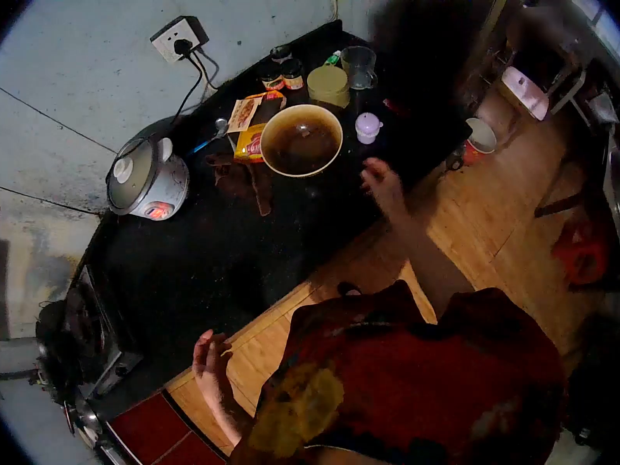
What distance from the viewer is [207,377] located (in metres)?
0.309

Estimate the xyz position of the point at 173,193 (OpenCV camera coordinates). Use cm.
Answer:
(-33.2, -9.4, 51.0)

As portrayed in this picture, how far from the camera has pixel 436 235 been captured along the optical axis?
125.5 centimetres

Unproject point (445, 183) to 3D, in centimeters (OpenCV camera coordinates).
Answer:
(83.9, -30.2, 129.0)

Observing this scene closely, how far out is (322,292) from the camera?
3.966ft

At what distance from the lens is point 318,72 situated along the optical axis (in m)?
0.475

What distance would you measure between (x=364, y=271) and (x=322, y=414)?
1.034 metres

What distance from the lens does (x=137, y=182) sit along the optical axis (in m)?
0.415

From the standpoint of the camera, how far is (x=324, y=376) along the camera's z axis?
0.713 feet

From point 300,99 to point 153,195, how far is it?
51.0 cm

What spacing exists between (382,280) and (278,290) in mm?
834

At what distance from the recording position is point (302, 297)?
1276 mm

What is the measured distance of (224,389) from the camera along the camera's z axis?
31.6 cm

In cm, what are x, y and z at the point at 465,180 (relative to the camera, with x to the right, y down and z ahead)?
(96.3, -32.0, 123.5)

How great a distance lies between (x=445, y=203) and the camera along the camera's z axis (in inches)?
50.81

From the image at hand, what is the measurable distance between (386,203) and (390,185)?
0.126 ft

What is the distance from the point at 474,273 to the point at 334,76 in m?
1.284
